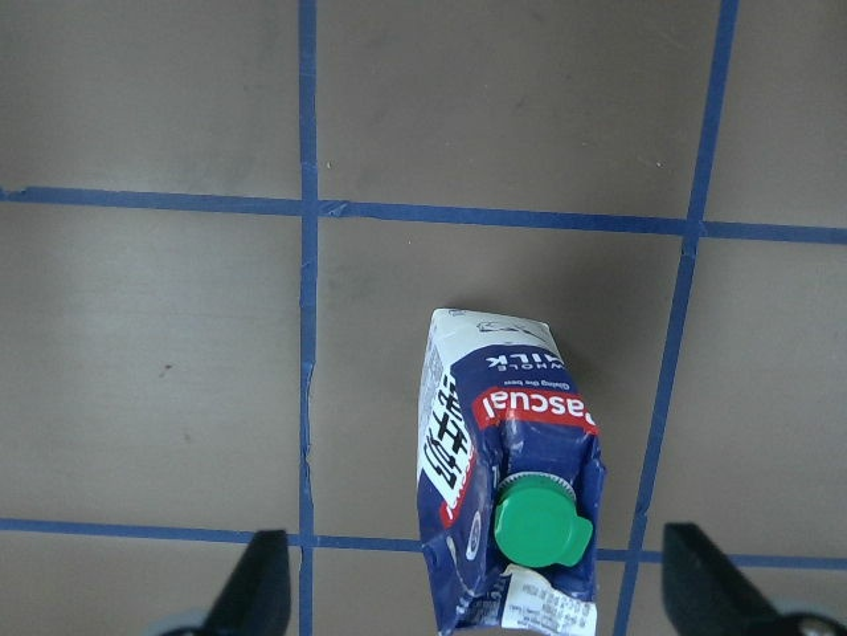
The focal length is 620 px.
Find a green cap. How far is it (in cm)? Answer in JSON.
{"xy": [539, 530], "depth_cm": 21.8}
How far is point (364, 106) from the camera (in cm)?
35.7
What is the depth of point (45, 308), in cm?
39.4
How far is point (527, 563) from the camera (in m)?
0.220
